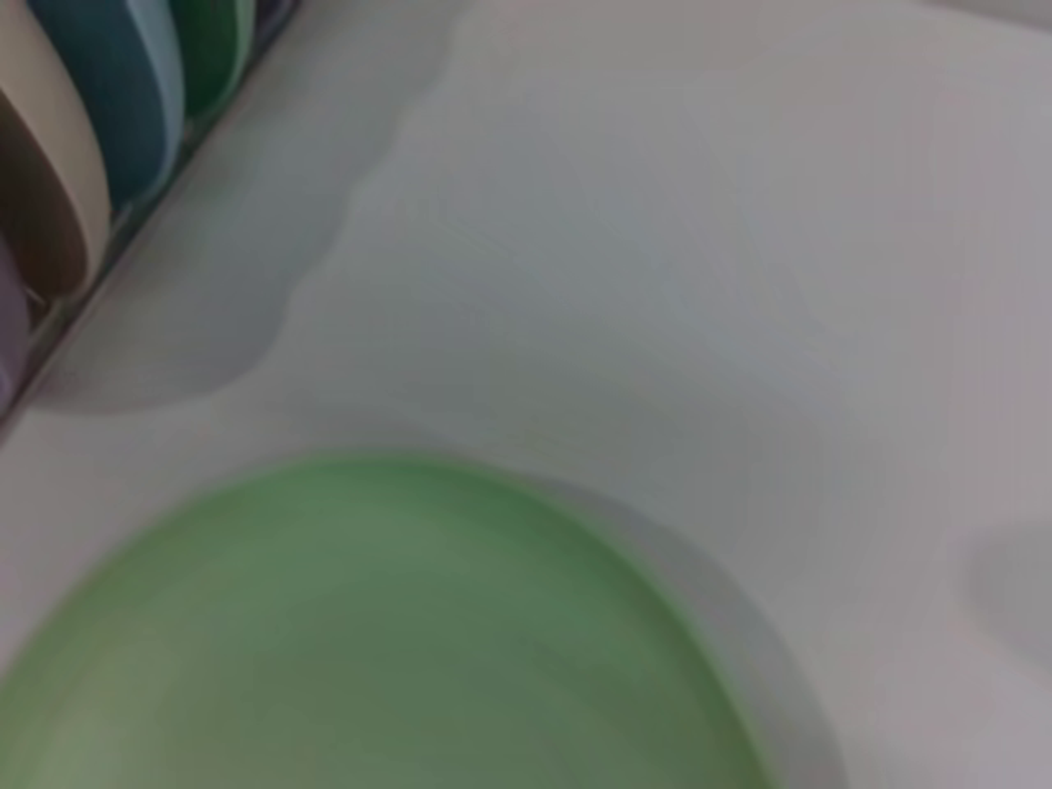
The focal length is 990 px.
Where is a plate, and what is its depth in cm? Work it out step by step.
Location: (377, 640)
Endpoints: (46, 624), (682, 624)
Size in the image = 682 - 46 = 636 px
Physical size ≈ 17.9 cm
Distance from the camera = focal length × physical size / size in the image = 990 × 17.9 / 636 = 27.9 cm
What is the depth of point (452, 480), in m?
0.29
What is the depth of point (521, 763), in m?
0.26
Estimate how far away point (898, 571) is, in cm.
26.8
